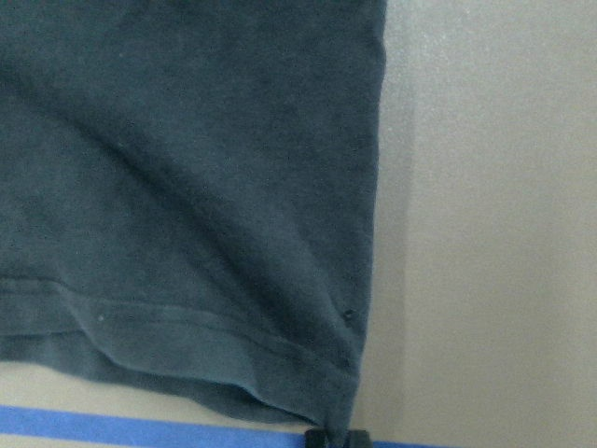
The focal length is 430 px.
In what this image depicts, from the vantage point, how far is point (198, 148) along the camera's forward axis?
15.9 cm

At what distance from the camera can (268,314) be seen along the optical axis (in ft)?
0.505

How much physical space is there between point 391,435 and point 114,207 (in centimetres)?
13.0

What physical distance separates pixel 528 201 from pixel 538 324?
0.045 metres

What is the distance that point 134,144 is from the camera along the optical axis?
0.160 meters

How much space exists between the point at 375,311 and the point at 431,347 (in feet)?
0.077

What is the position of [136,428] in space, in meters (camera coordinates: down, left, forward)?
(0.077, 0.061, 0.161)

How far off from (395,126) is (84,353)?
14.5 cm

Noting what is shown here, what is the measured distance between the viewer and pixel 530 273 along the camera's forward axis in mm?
157

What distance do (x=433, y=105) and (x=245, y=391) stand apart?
12.6 cm

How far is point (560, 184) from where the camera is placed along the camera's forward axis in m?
0.159

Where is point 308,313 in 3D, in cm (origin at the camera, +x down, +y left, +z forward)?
(3.1, -0.3, 14.9)

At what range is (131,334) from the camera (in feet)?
0.499

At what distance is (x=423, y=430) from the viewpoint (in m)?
0.153

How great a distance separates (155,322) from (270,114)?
0.087m

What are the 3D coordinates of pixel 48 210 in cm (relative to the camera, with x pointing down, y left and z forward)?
(-0.5, 9.4, 16.2)

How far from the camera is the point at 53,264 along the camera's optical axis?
0.520 feet

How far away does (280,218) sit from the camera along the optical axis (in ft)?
0.507
